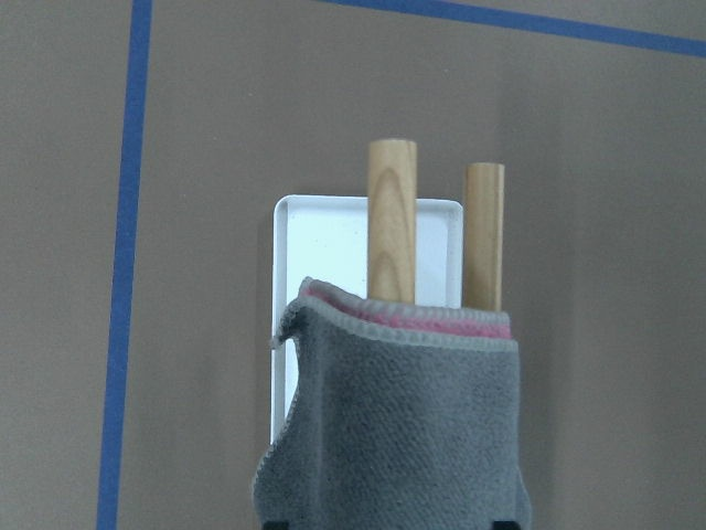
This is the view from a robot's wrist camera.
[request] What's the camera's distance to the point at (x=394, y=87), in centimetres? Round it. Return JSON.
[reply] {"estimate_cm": 29}
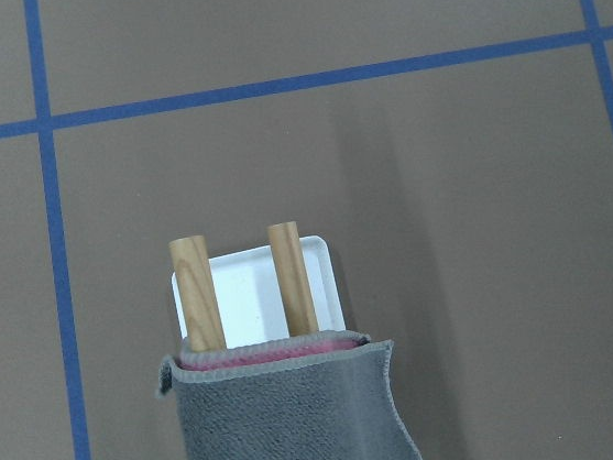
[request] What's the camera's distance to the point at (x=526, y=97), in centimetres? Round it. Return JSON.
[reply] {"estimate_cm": 37}
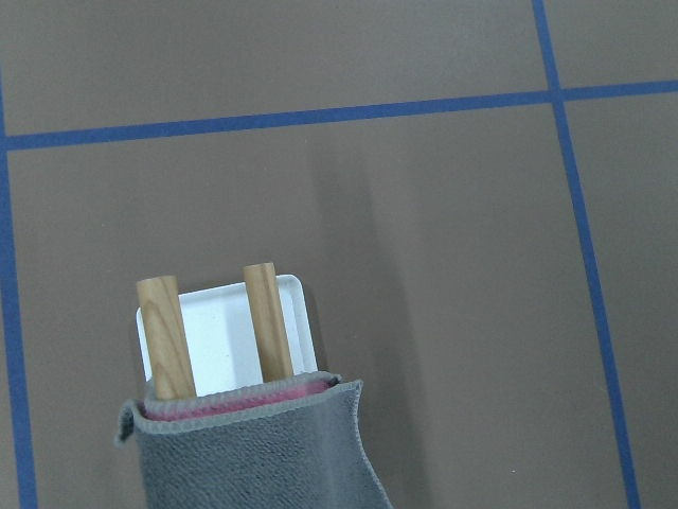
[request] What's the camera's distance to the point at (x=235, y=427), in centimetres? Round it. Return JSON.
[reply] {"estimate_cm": 20}
